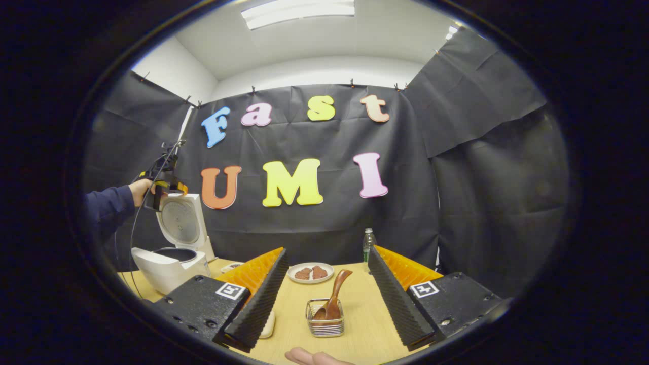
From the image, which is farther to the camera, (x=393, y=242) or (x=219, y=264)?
(x=393, y=242)

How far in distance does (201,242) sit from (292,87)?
4.396 ft

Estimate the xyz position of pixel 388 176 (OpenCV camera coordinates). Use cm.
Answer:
(39.0, -6.6, 95.0)

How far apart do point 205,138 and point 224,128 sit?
174mm

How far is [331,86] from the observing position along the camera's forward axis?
1.119 m

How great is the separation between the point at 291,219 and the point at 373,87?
136.0 centimetres

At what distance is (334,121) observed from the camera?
1.044 meters

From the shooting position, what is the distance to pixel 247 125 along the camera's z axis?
0.996m

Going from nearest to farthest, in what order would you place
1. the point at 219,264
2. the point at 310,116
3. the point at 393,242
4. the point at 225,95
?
the point at 219,264, the point at 393,242, the point at 310,116, the point at 225,95

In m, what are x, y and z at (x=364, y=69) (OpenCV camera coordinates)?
(0.491, -1.652, 1.481)

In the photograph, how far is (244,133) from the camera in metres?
0.981

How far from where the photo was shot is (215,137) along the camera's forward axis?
3.042 ft

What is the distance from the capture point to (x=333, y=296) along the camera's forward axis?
29.7 centimetres

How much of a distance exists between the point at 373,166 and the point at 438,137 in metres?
0.520

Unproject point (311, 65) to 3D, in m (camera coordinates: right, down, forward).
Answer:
(-0.168, -1.648, 1.420)

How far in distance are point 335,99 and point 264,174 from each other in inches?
32.72

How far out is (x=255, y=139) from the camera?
3.244 feet

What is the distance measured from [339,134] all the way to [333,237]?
2.430 feet

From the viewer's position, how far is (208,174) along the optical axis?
87.5 cm

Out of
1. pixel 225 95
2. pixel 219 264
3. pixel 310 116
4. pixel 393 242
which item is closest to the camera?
pixel 219 264

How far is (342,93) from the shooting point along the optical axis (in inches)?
43.48

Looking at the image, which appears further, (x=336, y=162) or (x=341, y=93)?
(x=341, y=93)
